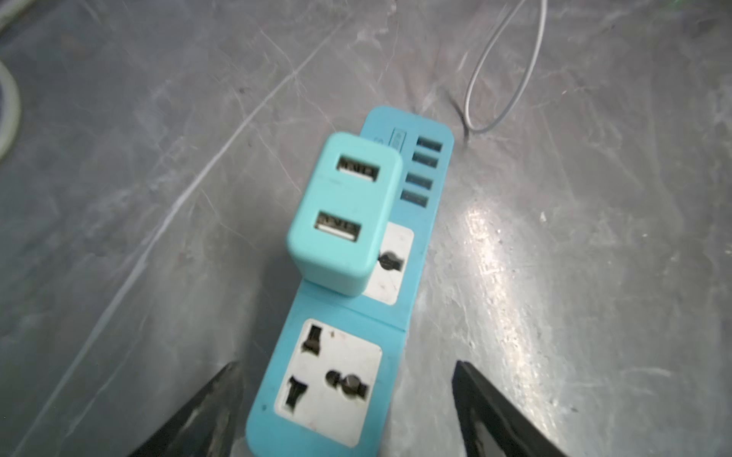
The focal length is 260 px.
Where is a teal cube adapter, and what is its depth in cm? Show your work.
Position in the image: (341, 216)
Edges: (303, 196), (385, 228)
Size in pixels = sqrt((385 - 303)**2 + (228 - 196)**2) = 88 px
Physical size ~ 2.8 cm
Distance from the camera = focal length * physical size / size in pixels = 260 * 2.8 / 88 = 8.3 cm
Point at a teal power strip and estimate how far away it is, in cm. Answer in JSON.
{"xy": [359, 316], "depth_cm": 9.6}
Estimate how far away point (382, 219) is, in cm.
8.0
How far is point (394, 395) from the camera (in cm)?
12.6
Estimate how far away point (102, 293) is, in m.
0.140
